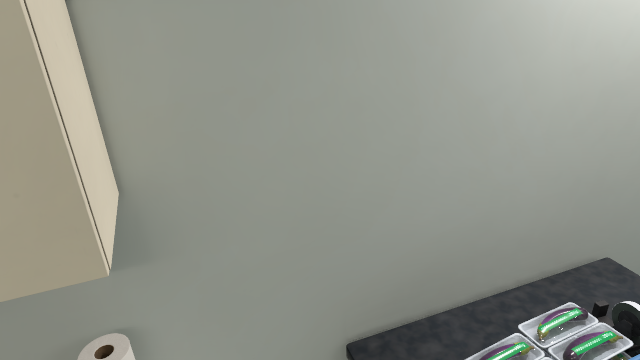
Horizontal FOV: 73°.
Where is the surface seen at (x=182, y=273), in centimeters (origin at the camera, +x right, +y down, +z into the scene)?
(-36.2, 24.6, 113.7)

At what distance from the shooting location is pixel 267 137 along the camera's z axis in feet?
3.51

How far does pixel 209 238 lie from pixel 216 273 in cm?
11.4

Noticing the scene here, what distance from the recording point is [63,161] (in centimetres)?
61.8

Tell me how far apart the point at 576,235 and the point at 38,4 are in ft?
6.01

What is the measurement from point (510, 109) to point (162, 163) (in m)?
1.01

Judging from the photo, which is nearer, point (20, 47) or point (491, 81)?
point (20, 47)

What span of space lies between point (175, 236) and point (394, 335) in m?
0.81

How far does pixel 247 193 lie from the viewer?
3.649ft

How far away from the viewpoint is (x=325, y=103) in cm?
109.0

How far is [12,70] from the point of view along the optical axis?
55.4 centimetres

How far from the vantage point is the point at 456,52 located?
1168 millimetres

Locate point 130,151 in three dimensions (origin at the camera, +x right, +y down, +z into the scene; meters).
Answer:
(-0.425, -0.064, 0.968)

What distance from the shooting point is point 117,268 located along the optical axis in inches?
41.99

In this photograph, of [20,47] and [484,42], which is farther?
[484,42]

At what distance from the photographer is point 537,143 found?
1415 millimetres

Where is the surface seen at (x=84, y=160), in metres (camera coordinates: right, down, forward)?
(-0.381, -0.032, 0.698)

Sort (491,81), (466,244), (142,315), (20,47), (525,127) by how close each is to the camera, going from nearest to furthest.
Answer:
(20,47), (142,315), (491,81), (525,127), (466,244)

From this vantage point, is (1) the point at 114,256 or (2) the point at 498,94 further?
(2) the point at 498,94

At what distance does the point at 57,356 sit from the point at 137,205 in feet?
1.53

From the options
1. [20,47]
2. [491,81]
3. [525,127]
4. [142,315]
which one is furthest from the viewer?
[525,127]

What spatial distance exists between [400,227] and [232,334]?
601mm

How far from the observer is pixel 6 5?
526mm
